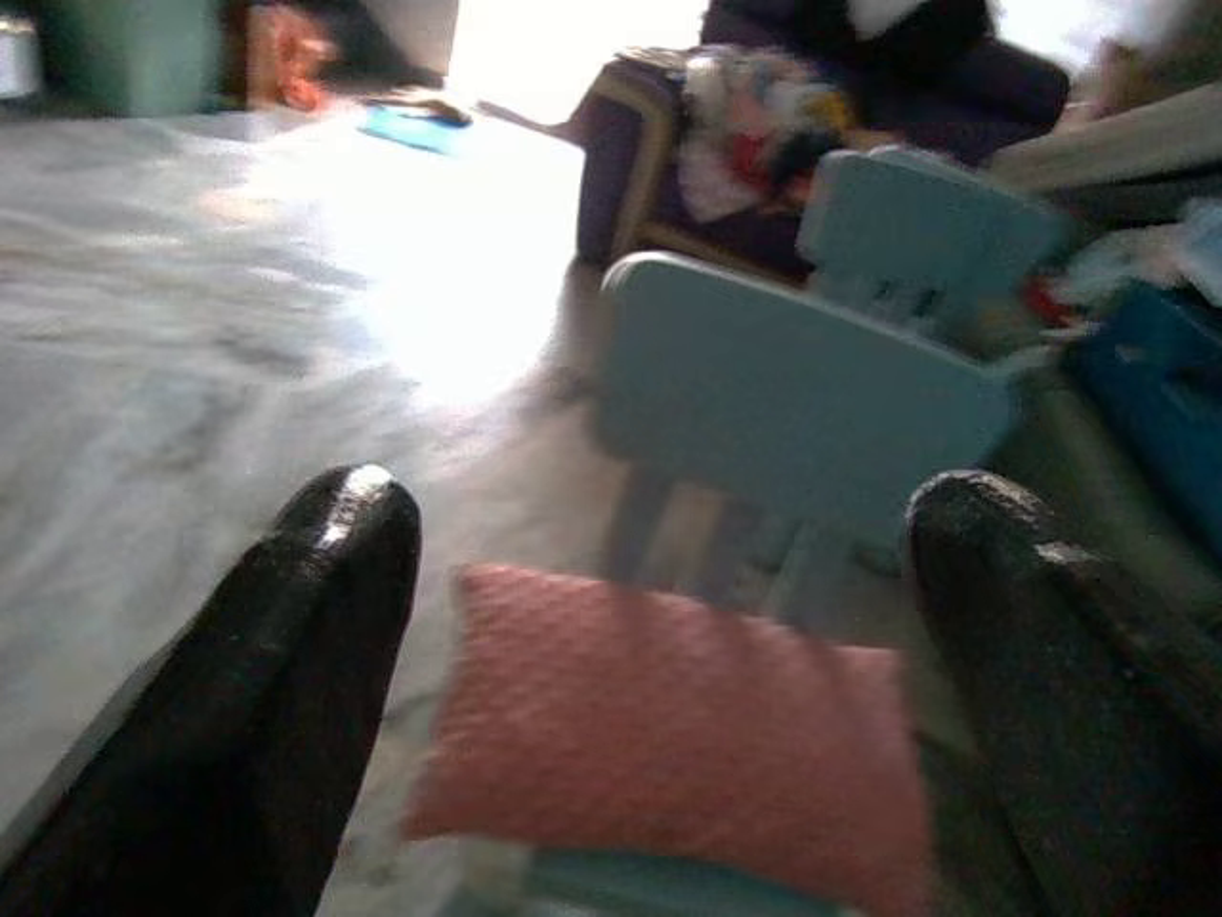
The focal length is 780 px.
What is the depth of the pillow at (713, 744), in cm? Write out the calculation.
Real size ≈ 42.2 cm
Edges: (447, 700), (919, 779)
Apparent size = √((919 - 447)² + (779 - 700)²) = 479 px
Distance = focal length × real size / apparent size = 780 × 42.2 / 479 = 68.7 cm
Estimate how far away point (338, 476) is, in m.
0.098
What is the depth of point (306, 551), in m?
0.077
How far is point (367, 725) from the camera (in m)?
0.089
